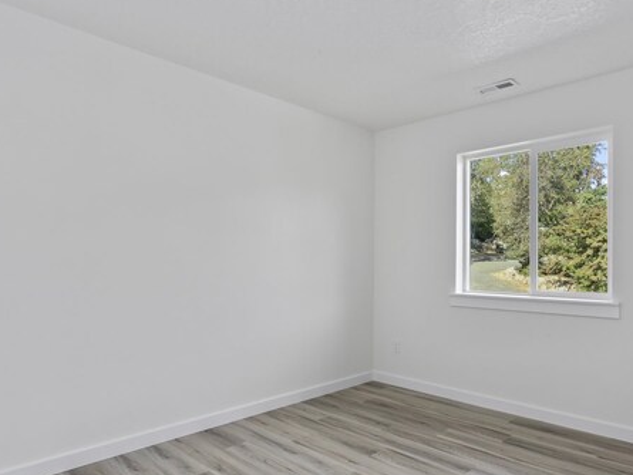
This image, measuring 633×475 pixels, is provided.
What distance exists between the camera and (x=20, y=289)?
99.9 inches

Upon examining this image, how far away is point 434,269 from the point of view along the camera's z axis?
3925 mm

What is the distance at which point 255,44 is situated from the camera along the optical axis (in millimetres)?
2832

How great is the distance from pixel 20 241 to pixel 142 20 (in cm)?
132

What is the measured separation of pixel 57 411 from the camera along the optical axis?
2.61m

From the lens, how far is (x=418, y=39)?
2646 millimetres

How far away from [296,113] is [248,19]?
1.33 m

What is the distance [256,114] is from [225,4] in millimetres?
1185

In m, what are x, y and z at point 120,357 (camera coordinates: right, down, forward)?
(-1.15, 0.72, 2.84)

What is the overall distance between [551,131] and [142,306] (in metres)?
3.02

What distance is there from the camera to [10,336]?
250cm

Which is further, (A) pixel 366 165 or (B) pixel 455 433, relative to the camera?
(A) pixel 366 165

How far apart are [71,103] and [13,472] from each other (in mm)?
1960

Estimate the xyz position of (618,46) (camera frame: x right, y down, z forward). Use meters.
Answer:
(1.77, -1.12, 2.56)

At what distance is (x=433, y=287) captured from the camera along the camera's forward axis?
154 inches

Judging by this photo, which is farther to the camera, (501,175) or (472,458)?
(501,175)

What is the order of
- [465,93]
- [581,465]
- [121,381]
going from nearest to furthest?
1. [581,465]
2. [121,381]
3. [465,93]

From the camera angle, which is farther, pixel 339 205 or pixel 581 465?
pixel 339 205

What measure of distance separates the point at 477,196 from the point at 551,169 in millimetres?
667

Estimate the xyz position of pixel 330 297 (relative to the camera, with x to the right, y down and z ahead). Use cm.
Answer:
(14, 54, 407)

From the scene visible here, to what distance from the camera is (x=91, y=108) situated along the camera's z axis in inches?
111

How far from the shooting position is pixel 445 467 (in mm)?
2464

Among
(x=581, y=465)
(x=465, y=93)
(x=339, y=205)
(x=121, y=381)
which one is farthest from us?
(x=339, y=205)
